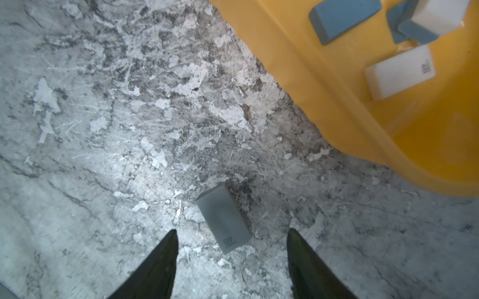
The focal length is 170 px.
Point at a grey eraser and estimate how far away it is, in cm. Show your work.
Position in the image: (223, 217)
Edges: (209, 190), (240, 246)
Apparent size = √((240 - 209)² + (246 - 190)²) = 64 px
True size ≈ 4.6 cm
Distance from the camera = focal length × true size / apparent size = 170 × 4.6 / 64 = 12.2 cm
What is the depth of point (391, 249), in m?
0.14
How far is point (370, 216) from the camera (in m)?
0.14
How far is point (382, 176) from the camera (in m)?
0.14
